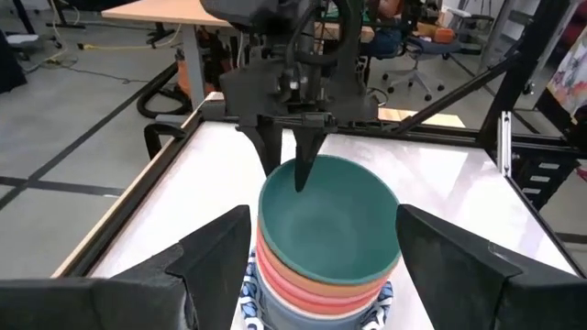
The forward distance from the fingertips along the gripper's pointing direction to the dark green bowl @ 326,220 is 8 in.
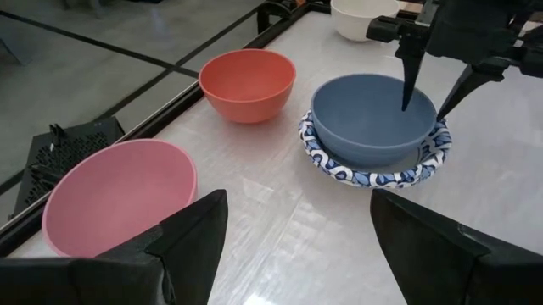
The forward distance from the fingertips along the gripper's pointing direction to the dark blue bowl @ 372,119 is 12 in.
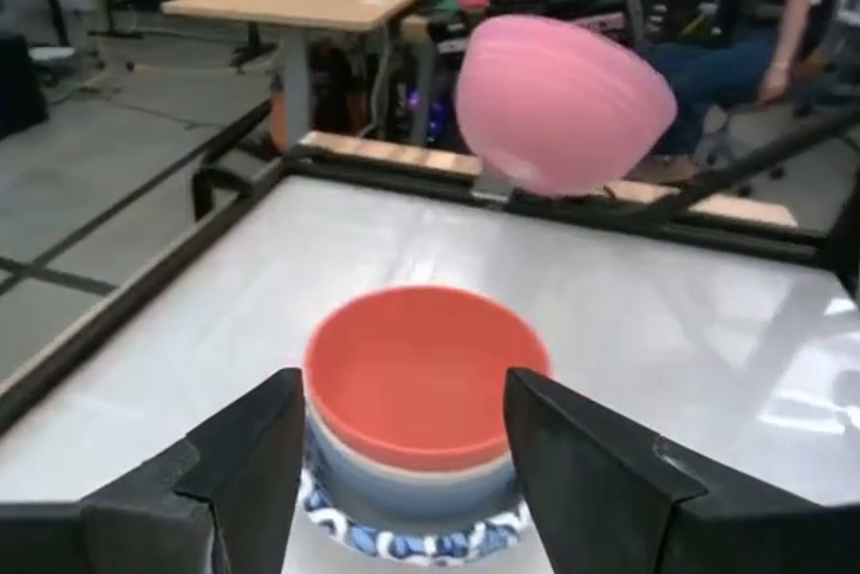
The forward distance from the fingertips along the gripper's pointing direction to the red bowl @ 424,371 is 10 in.
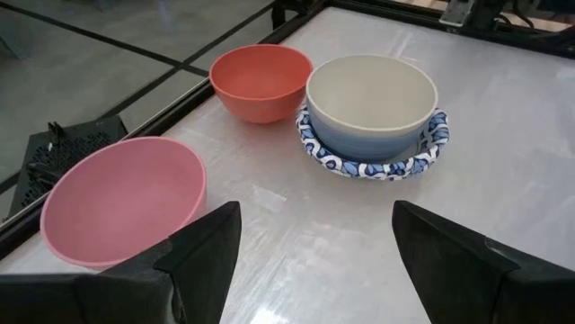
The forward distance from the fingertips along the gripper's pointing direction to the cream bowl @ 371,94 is 12 in.
